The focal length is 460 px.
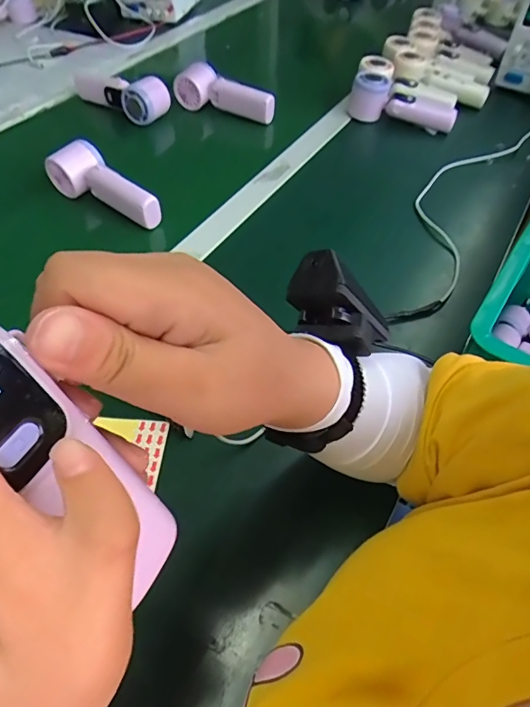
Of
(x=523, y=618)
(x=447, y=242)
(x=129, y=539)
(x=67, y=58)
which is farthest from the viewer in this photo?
(x=67, y=58)

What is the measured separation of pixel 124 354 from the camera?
139mm

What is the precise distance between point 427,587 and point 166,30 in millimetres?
1277

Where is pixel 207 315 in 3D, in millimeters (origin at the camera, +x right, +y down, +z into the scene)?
(-19, -12, 148)

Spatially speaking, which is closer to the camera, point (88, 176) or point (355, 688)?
point (355, 688)

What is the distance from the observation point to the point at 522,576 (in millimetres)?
189

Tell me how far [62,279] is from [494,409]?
0.728ft

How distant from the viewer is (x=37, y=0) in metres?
1.00

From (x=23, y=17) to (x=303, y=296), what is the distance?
1158mm

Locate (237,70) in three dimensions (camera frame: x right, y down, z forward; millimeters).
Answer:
(-80, -824, 1341)

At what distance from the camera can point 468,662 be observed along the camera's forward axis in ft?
0.61

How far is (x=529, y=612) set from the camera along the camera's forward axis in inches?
7.03

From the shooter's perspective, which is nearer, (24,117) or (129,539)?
(129,539)

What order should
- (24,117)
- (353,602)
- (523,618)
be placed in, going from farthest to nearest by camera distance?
(24,117) > (353,602) > (523,618)

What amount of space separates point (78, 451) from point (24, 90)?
908mm

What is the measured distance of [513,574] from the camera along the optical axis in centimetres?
19.3

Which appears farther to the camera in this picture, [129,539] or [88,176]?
[88,176]

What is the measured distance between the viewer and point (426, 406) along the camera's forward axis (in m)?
0.30

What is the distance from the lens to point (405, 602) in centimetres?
21.7

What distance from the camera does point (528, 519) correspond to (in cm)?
20.5

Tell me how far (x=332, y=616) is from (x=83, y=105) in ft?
2.78

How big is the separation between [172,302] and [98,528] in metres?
0.07

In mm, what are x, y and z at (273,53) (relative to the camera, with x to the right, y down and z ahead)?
(24, -840, 1290)
